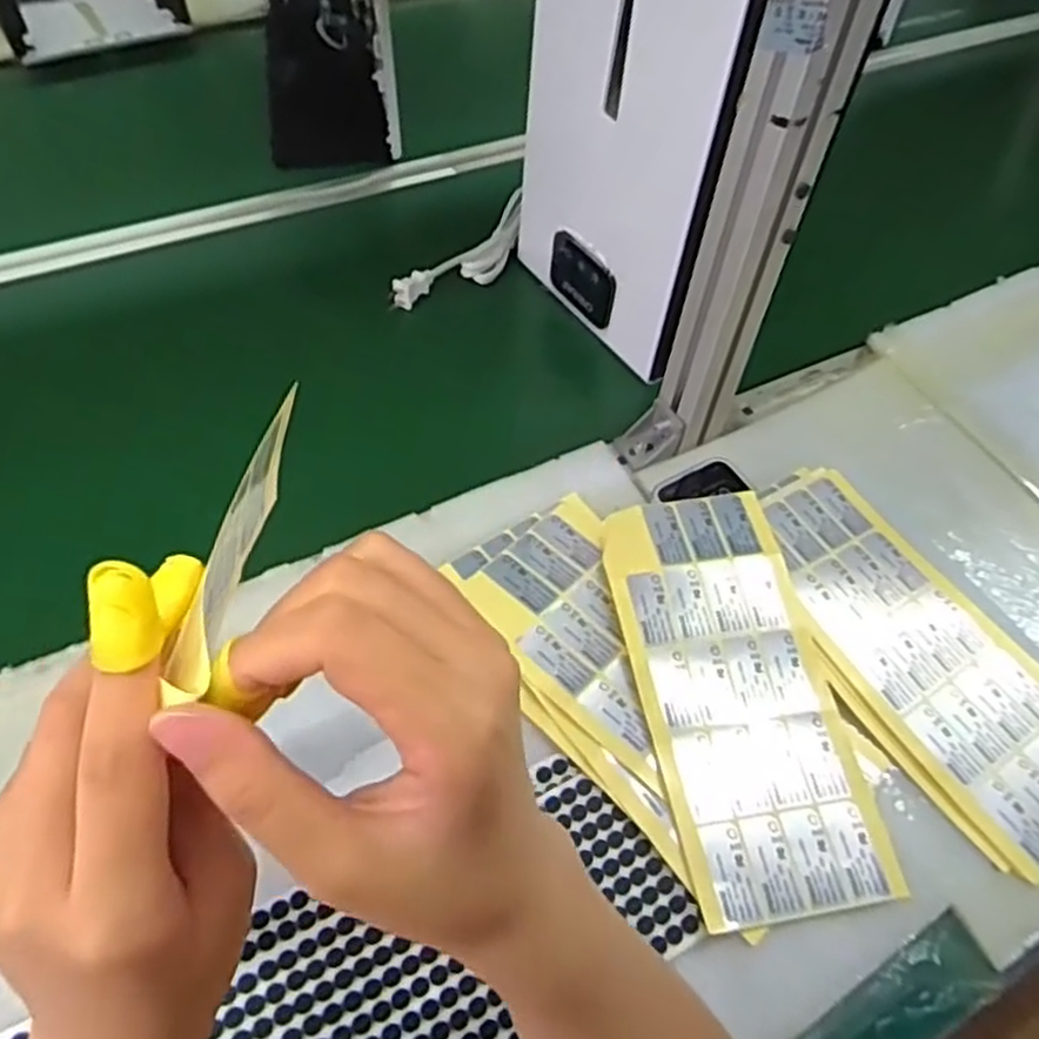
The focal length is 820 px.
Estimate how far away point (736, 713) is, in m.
0.511
